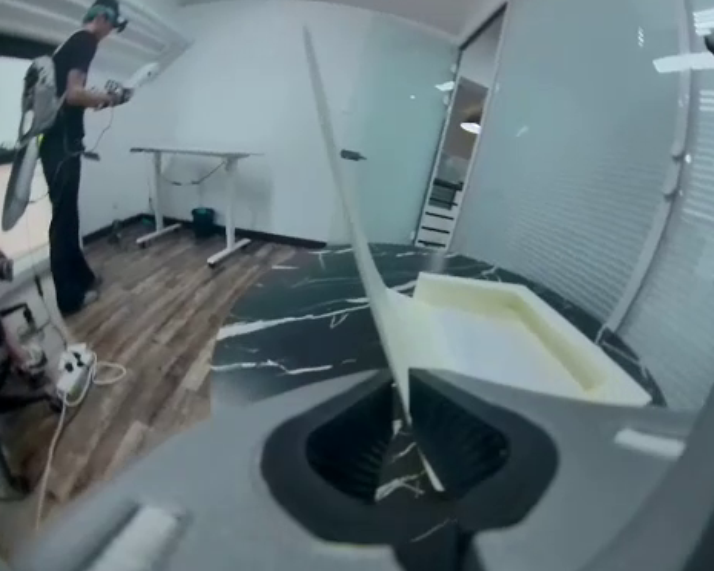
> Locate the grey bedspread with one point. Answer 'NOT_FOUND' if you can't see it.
NOT_FOUND
> Tell me which of the spot at pixel (228, 266) and the spot at pixel (535, 131) sits nearer to the lens.
the spot at pixel (535, 131)
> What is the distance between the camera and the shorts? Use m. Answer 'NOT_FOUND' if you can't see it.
NOT_FOUND
> camera to the white desk distance pls
Use m. Answer 'NOT_FOUND' if you can't see it.
~1.33 metres
